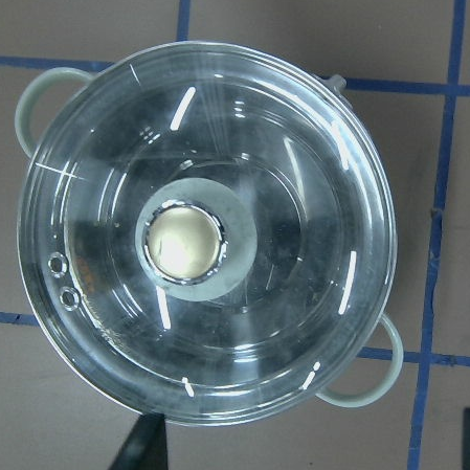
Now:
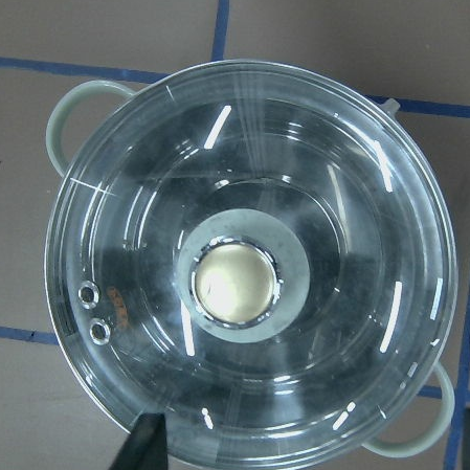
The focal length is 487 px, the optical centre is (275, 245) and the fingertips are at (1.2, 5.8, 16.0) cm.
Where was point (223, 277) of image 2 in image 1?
[173, 238]
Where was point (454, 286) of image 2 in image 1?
[394, 243]
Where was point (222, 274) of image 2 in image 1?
[172, 235]
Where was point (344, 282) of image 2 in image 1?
[306, 251]
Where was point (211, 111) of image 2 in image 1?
[170, 93]
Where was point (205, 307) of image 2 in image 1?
[157, 265]
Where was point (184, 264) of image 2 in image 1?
[139, 229]
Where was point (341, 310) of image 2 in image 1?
[304, 278]
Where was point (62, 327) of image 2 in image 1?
[36, 297]
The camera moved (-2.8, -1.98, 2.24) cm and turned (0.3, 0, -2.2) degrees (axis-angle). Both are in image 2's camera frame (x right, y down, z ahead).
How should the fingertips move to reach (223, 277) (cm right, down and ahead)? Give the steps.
In image 1: (173, 238)
Lens distortion: small
Corrected for the turn = (173, 238) rotated by (-0.3, 0, 2.2) degrees = (173, 237)
Disparity in x = 173 - 223 = -50 px
Pixels from centre = 173 - 275 = -102 px
Depth = (focal length * move right - pixels from centre * move ahead) / disparity = (487 * (-2.8) - (-102) * 2.24) / (-50) = (-1363.6 - (-228.48)) / (-50) = -1135.12 / (-50) = 22.7 cm
Right of the camera = (x - centre x) * depth / focal length = (223 - 275) * 22.7 / 487 = -2.4 cm
Down from the camera = (y - centre y) * depth / focal length = (277 - 245) * 22.7 / 487 = 1.5 cm
From the fingertips = (right, down, depth) - fingertips = (-2.4, 1.5, 22.7) - (1.2, 5.8, 16.0) = (-3.6, -4.3, 6.7) cm
Is that point where the fingertips would close? no
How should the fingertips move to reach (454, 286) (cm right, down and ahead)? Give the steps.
In image 1: (394, 243)
Lens distortion: small
Corrected for the turn = (394, 243) rotated by (-0.3, 0, 2.2) degrees = (394, 250)
Disparity in x = 394 - 454 = -60 px
Pixels from centre = 394 - 275 = 119 px
Depth = (focal length * move right - pixels from centre * move ahead) / disparity = (487 * (-2.8) - 119 * 2.24) / (-60) = (-1363.6 - 266.56) / (-60) = -1630.16 / (-60) = 27.2 cm
Right of the camera = (x - centre x) * depth / focal length = (454 - 275) * 27.2 / 487 = 10.0 cm
Down from the camera = (y - centre y) * depth / focal length = (286 - 245) * 27.2 / 487 = 2.3 cm
From the fingertips = (right, down, depth) - fingertips = (10.0, 2.3, 27.2) - (1.2, 5.8, 16.0) = (8.8, -3.5, 11.2) cm
Is that point where the fingertips would close? no
